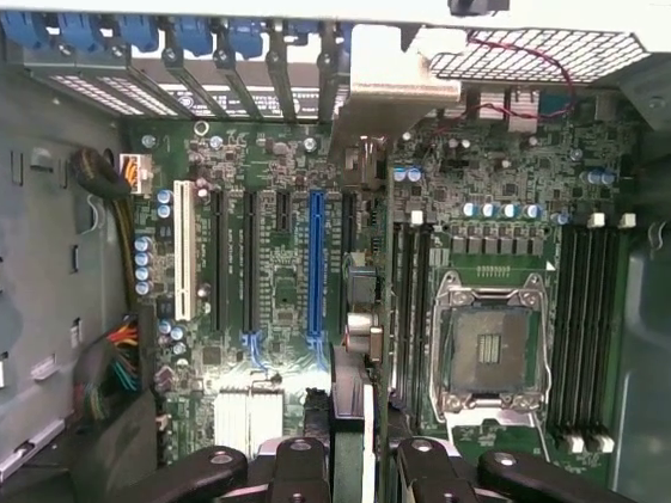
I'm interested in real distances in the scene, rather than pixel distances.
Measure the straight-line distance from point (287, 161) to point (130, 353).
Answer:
15.0 centimetres.
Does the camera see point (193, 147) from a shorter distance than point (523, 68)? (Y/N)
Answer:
N.
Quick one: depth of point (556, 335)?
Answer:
30.8 centimetres.
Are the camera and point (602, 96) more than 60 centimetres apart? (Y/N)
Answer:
N.
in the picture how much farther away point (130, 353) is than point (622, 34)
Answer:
12.6 centimetres.
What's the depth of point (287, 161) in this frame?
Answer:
29.7 centimetres.
